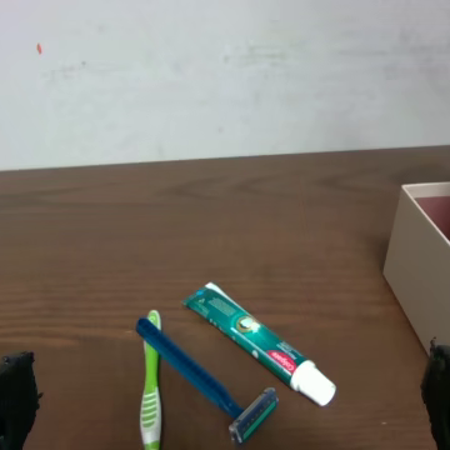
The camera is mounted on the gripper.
To stop the blue razor at column 248, row 418 from being pushed sideways into the green toothbrush at column 150, row 401, which side of the blue razor at column 248, row 418 should a stopper go on, left or right, as the camera sees it?
Answer:
left
To get the green toothbrush at column 150, row 401 centred in the shot as soon as possible, should the camera turn right or left?
Answer:
left
Looking from the bottom of the picture upward, is the blue razor at column 248, row 418 seen later than the toothpaste tube at column 211, row 304?
Answer:
no
Once the picture is rotated 180 degrees, which would have the larger top-origin y pixel value, the green toothbrush at column 150, row 401 or the toothpaste tube at column 211, row 304?
Answer:
the toothpaste tube
